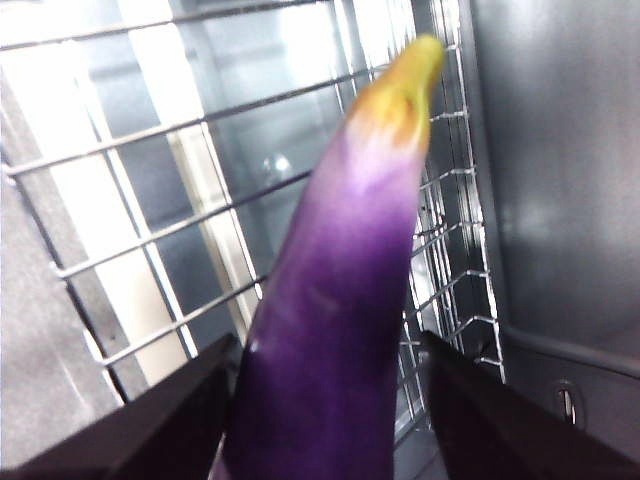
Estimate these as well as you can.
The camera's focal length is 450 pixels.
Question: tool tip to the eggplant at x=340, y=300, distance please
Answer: 2.4cm

